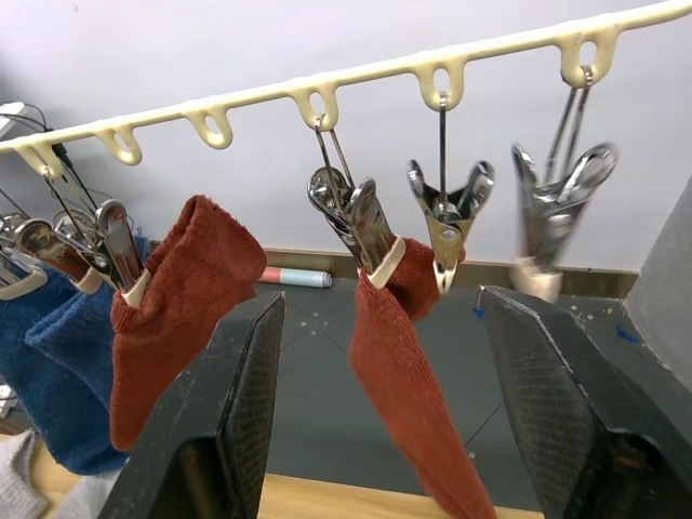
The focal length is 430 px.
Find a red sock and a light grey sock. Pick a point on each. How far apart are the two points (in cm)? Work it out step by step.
Red sock: pixel (208, 264), depth ≈ 19.9 cm
Light grey sock: pixel (84, 502), depth ≈ 27.0 cm
Offset in the image plane ≈ 18.6 cm
Depth offset = 27.0 - 19.9 = 7.1 cm
Straight-line distance = sqrt(offset in the image plane^2 + depth offset^2) = sqrt(18.6^2 + 7.1^2) = 19.9 cm
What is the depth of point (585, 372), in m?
0.066
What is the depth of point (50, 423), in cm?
24.0
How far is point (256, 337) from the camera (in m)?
0.077
